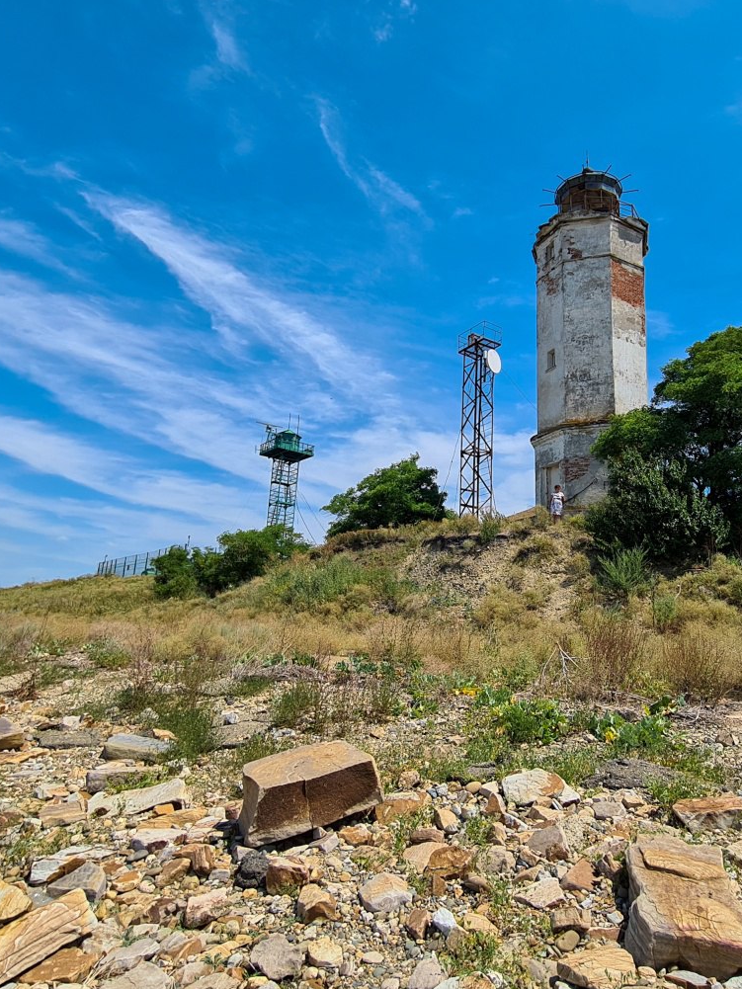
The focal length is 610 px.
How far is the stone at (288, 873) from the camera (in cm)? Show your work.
Endpoints: (264, 875), (311, 875)
Actual size ≈ 24.8 cm
Size in pixels = 311 - 264 = 47 px
Distance from the camera = focal length * actual size / size in pixels = 610 * 24.8 / 47 = 321.9 cm
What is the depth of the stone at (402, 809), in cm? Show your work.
Endpoints: (375, 819), (430, 797)
Actual size ≈ 39.4 cm
Size in pixels = sqrt((430 - 375)^2 + (819 - 797)^2) = 59 px
Distance from the camera = focal length * actual size / size in pixels = 610 * 39.4 / 59 = 407.4 cm
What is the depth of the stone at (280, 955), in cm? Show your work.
Endpoints: (249, 957), (304, 957)
Actual size ≈ 23.4 cm
Size in pixels = 304 - 249 = 55 px
Distance from the camera = focal length * actual size / size in pixels = 610 * 23.4 / 55 = 259.5 cm
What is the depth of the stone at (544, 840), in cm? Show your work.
Endpoints: (524, 843), (567, 843)
Actual size ≈ 24.6 cm
Size in pixels = 567 - 524 = 43 px
Distance from the camera = focal length * actual size / size in pixels = 610 * 24.6 / 43 = 349.0 cm
